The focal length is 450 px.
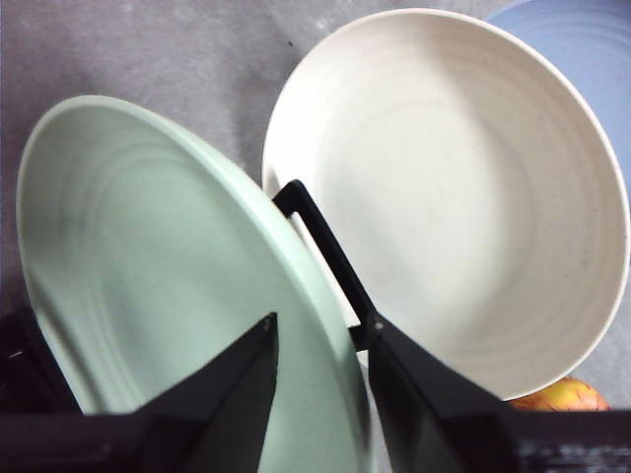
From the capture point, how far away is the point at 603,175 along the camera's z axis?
0.17 m

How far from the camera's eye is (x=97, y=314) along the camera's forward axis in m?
0.22

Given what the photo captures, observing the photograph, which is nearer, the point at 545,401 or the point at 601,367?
the point at 545,401

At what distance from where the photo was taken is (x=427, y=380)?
90 mm

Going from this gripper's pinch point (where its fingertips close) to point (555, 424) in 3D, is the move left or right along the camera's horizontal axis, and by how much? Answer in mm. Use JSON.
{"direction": "right", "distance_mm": 29}

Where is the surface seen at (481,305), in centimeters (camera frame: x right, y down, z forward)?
(8.3, 3.6, 23.6)

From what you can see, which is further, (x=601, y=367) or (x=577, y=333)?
(x=601, y=367)

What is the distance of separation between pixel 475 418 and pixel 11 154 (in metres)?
0.30

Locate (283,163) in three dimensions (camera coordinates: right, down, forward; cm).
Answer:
(-2.4, -4.6, 27.4)

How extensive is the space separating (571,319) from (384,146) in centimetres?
12.5

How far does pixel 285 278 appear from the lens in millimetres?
131

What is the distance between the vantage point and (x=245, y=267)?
15.4cm

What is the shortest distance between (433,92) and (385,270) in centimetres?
10.6

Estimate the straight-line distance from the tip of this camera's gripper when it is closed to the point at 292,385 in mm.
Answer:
30

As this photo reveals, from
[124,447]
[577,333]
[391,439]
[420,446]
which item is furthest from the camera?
[577,333]

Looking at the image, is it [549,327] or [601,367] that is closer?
[549,327]

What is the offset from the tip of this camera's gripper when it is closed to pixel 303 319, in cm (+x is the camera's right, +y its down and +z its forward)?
(-0.6, -0.2, 0.2)

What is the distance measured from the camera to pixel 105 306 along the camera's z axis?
22.0 cm

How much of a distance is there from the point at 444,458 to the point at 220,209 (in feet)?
0.35

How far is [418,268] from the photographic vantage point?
0.26m

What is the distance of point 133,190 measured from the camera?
0.18 m

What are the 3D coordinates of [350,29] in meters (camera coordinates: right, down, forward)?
(0.013, -0.099, 0.213)

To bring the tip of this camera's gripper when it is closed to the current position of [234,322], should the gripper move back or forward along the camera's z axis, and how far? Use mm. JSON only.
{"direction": "forward", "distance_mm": 42}

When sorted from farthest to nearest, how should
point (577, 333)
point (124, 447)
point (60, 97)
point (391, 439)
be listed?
point (60, 97), point (577, 333), point (391, 439), point (124, 447)

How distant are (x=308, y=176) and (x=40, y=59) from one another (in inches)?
7.56

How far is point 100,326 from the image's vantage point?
0.22 metres

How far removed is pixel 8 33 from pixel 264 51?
0.573 ft
